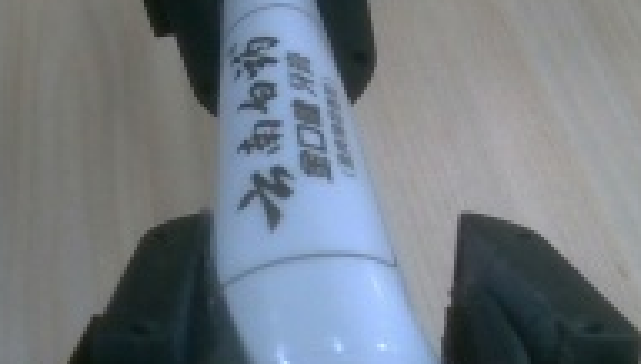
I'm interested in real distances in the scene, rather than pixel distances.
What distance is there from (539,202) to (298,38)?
0.331ft

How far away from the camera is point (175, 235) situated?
0.258ft

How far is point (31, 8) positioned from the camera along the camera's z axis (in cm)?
22.1

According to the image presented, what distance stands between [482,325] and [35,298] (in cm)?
12.6

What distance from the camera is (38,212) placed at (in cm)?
18.6

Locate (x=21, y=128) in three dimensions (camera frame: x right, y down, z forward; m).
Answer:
(-0.084, -0.015, 0.199)

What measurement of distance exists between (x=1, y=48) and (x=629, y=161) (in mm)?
178

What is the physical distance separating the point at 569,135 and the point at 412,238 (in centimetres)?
5.0

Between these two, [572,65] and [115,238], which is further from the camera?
[572,65]

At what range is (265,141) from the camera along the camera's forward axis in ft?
0.288

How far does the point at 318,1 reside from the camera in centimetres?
11.7

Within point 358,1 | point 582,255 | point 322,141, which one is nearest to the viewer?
point 322,141

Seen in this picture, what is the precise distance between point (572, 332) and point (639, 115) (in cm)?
13.9

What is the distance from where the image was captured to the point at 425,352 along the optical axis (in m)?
0.077

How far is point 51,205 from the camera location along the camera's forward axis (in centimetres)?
18.7

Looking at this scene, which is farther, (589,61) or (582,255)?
(589,61)

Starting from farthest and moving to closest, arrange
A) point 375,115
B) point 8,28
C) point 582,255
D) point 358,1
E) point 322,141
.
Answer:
1. point 8,28
2. point 375,115
3. point 582,255
4. point 358,1
5. point 322,141

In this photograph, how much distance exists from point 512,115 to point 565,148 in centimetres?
1.6

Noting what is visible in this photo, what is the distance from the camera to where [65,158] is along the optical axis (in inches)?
7.62

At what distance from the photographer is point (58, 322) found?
0.560 ft

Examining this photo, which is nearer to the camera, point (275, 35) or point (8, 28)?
point (275, 35)

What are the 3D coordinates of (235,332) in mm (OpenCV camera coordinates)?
(-9, 16, 75)

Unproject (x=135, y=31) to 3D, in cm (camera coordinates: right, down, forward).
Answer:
(-5.5, -4.4, 21.4)
